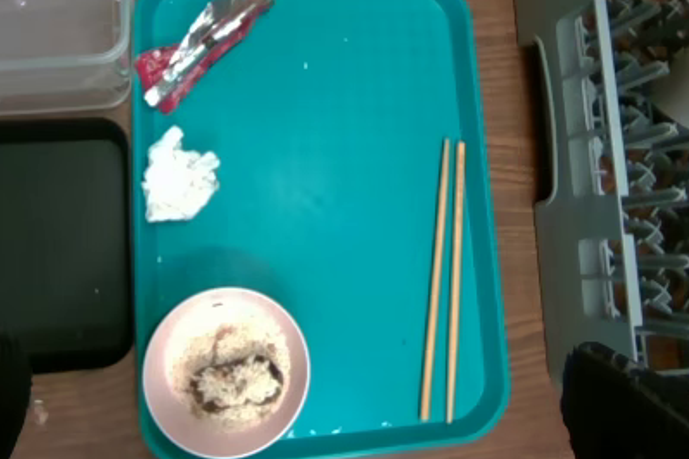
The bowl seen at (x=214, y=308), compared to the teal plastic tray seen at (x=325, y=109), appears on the left side in the image.
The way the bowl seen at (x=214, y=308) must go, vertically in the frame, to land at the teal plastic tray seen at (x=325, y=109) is up.
